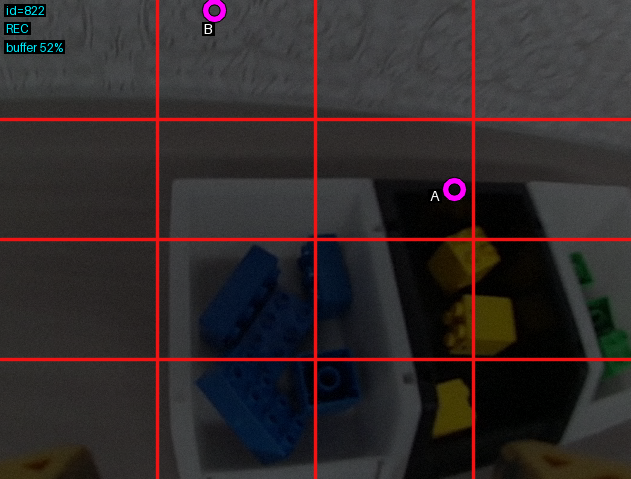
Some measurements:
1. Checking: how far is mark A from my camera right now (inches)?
12.4 in
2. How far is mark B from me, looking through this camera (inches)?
14.8 in
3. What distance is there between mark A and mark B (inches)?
9.5 in
